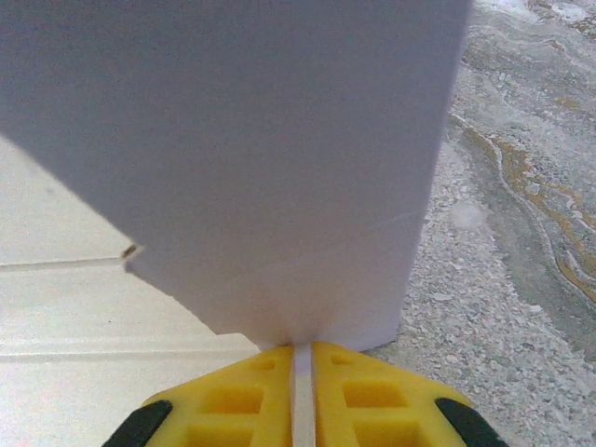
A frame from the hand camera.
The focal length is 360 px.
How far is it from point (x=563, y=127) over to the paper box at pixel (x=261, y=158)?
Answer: 0.158m.
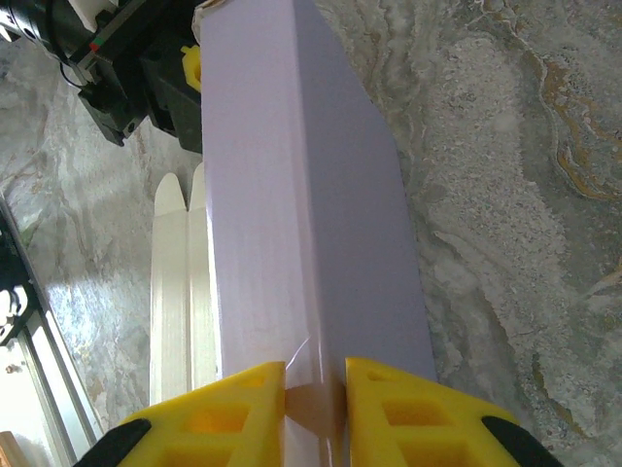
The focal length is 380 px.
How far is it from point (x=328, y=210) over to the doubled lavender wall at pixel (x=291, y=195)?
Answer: 0.014m.
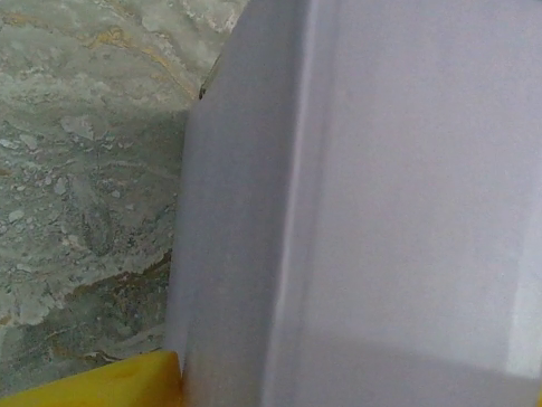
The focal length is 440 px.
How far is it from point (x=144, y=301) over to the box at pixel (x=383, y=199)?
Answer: 0.143m.
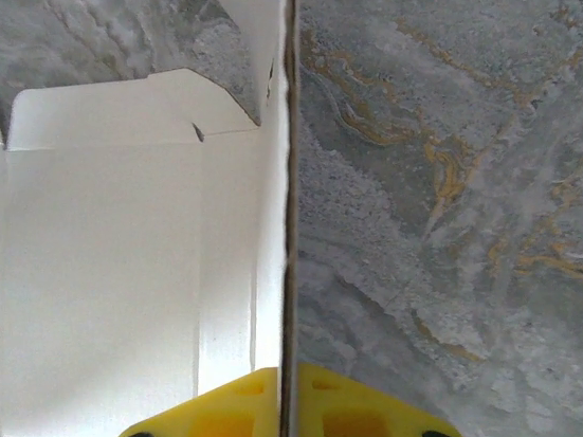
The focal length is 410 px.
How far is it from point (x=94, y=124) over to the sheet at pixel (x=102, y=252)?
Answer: 0.078m.
